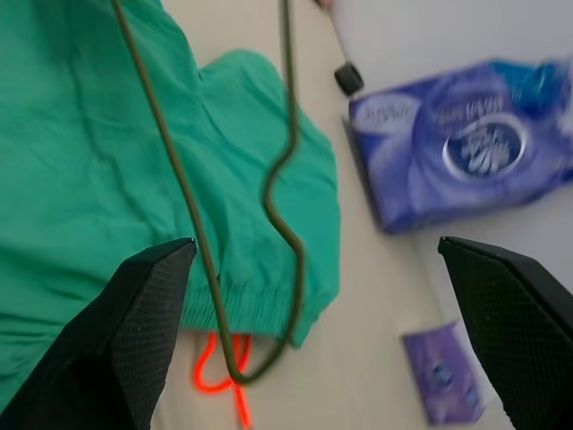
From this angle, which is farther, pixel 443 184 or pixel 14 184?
pixel 443 184

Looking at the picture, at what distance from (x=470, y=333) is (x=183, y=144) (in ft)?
0.767

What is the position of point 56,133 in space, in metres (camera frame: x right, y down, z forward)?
(-0.126, -0.045, 0.193)

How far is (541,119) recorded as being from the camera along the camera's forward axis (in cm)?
57.1

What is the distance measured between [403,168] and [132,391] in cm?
55.7

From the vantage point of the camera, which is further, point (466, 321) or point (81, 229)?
point (81, 229)

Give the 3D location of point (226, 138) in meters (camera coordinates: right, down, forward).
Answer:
(-0.054, -0.072, 0.330)

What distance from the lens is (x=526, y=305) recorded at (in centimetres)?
6.6

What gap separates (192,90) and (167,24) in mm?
54

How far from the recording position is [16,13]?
204mm

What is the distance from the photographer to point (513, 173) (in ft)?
1.738

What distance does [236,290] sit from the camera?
240mm

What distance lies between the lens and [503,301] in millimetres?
74

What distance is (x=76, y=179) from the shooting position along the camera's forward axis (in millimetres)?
187

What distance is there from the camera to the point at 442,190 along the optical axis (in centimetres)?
54.3

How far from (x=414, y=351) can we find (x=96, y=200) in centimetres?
45.2

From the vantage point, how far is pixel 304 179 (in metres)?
0.407

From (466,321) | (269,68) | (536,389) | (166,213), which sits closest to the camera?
(536,389)

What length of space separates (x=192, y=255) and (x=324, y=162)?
37.5 centimetres

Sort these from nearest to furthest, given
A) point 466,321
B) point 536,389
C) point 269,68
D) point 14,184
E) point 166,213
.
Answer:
point 536,389
point 466,321
point 14,184
point 166,213
point 269,68

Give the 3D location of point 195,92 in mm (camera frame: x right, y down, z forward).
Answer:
(-79, -109, 313)

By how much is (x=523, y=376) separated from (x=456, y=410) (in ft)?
1.547

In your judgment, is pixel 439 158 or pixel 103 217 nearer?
pixel 103 217
